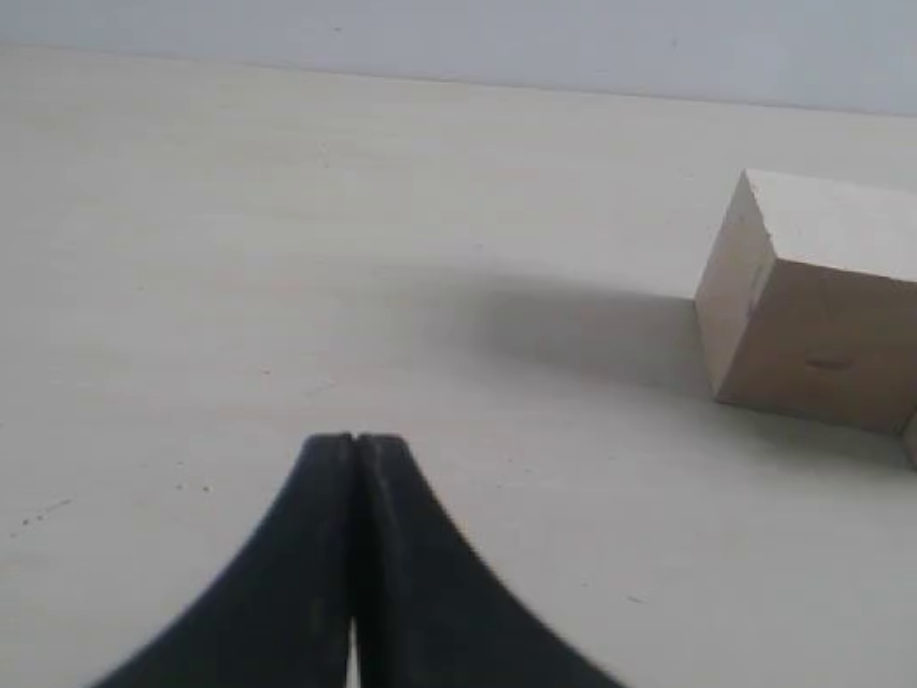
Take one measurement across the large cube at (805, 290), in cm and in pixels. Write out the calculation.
Real span: about 10.8 cm
Edge pixels: (805, 177), (805, 417)
Span in pixels = 417 - 177 = 240 px
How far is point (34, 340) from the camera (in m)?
0.392
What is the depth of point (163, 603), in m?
0.292
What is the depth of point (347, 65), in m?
0.656
